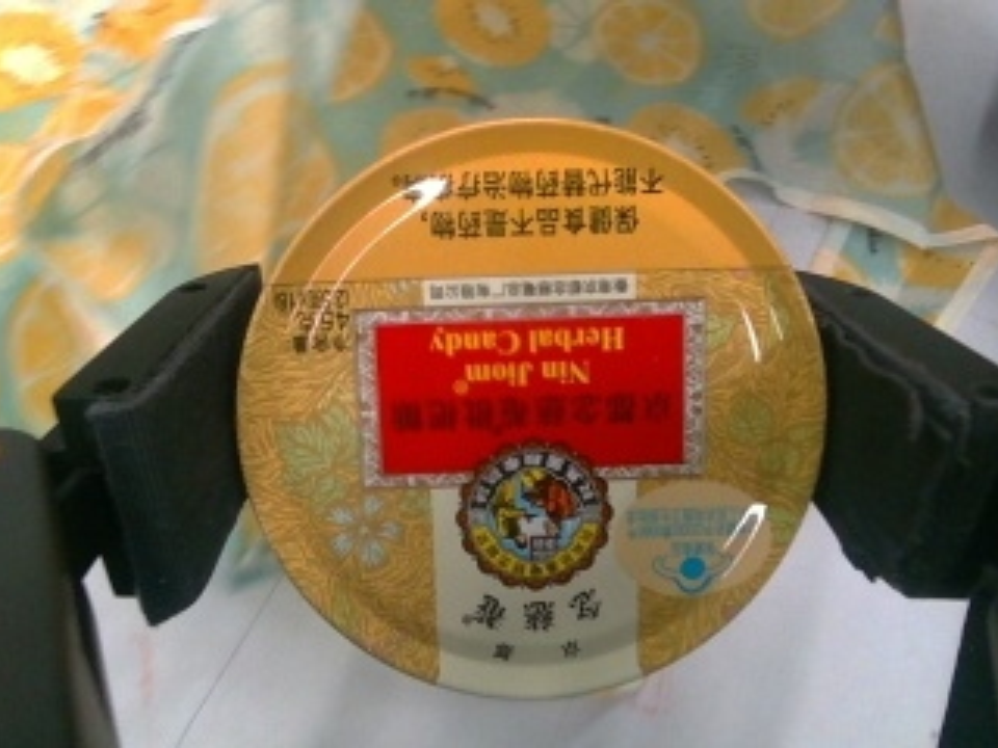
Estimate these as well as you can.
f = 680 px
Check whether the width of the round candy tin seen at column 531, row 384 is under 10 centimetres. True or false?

True.

